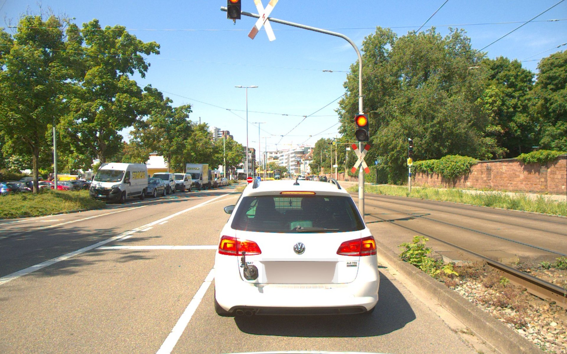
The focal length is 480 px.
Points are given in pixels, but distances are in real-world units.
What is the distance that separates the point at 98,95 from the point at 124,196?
336 inches

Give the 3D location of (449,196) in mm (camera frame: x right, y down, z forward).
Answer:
(8367, 1075, 24685)

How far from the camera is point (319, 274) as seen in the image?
4431 mm

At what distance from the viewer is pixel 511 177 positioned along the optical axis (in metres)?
30.0

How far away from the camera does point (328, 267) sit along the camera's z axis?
444 cm

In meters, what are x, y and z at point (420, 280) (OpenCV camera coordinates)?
(1.87, 1.43, 6.76)

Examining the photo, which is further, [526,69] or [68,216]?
[526,69]

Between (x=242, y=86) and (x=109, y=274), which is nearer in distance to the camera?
(x=109, y=274)

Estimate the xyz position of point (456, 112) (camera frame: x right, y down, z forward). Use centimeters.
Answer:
(1801, -626, 5087)

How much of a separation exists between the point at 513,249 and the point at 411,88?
1741 inches

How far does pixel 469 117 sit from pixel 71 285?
177ft

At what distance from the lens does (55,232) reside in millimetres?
13646

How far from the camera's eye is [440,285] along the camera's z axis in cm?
610

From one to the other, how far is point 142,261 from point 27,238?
573cm

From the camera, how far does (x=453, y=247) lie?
9.13 m

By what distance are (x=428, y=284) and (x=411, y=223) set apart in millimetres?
7096

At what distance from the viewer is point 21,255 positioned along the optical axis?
366 inches

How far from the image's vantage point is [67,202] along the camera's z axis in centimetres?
2296

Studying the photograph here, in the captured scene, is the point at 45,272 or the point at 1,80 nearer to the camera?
the point at 45,272

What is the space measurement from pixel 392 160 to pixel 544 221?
133ft

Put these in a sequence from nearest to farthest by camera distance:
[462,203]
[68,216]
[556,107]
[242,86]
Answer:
[68,216], [462,203], [242,86], [556,107]

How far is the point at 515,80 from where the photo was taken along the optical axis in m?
78.4

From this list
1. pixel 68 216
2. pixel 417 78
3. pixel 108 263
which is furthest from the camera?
pixel 417 78
